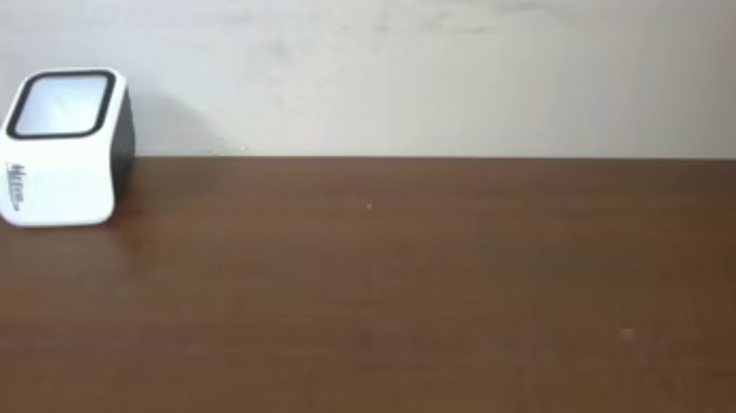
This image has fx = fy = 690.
> farther from camera: the spot at (709,138) or the spot at (325,285)?
The spot at (709,138).
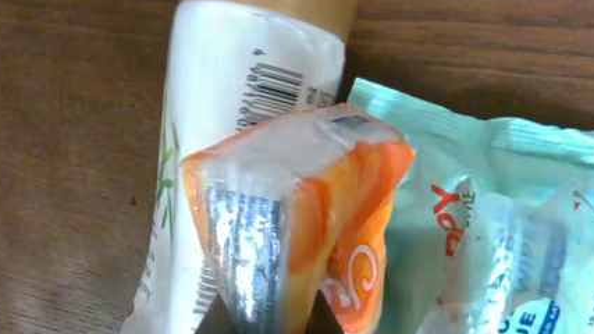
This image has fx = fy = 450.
> farther from camera: the spot at (508,74) or the spot at (135,113)?
The spot at (135,113).
